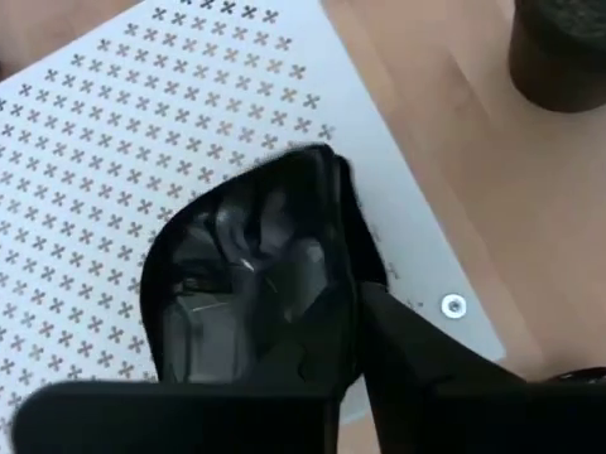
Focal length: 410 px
Now find how far point [403, 341] is from point [571, 220]. Answer in mm. Just the number.
Answer:
260
I want to know how far point [587, 295] is from the camera. Answer in mm. Just the number.
Answer:
263
Tell me the distance from the camera to point [571, 220]. Answer in mm. Just the number.
Answer:
273
Pick the farther one: point [486, 175] or point [403, 341].
Answer:
point [486, 175]
